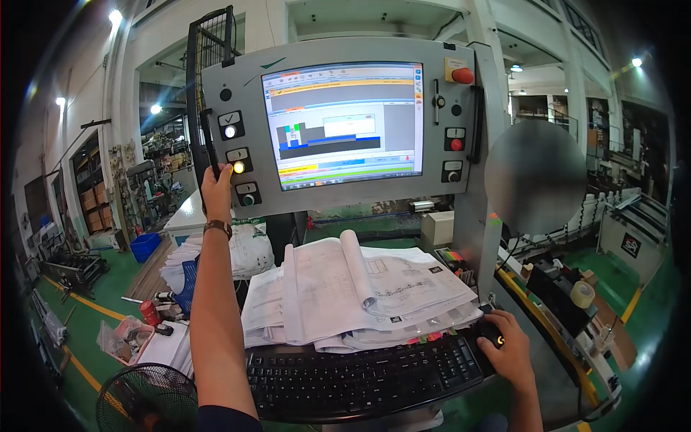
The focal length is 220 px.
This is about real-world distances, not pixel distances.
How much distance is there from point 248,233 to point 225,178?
374 millimetres

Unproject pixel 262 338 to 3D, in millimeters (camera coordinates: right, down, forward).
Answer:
(-184, 248, 384)

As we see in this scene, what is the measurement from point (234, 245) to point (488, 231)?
776 mm

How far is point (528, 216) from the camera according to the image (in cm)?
195.0

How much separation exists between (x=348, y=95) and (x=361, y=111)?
0.044 m

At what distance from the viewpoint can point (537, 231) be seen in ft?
6.283

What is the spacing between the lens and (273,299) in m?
0.497

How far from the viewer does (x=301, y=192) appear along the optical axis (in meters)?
0.537

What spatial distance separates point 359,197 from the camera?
1.731 feet

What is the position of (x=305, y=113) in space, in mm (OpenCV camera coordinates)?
(-96, -218, 422)

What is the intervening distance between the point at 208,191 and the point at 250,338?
32.3 cm

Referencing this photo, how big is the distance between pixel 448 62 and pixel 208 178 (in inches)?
22.84

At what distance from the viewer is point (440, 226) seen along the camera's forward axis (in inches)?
58.48

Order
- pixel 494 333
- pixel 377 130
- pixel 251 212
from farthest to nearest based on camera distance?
pixel 251 212, pixel 377 130, pixel 494 333

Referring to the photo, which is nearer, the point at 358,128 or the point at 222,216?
the point at 222,216

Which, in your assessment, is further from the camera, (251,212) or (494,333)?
(251,212)

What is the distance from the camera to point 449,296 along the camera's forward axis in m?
0.453

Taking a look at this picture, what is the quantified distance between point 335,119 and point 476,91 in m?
0.351

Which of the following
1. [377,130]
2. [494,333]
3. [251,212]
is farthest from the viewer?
[251,212]

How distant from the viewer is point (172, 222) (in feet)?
5.154

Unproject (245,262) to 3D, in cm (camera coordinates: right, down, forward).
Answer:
(-36.6, 15.3, 70.0)

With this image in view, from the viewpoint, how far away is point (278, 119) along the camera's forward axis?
0.419 meters
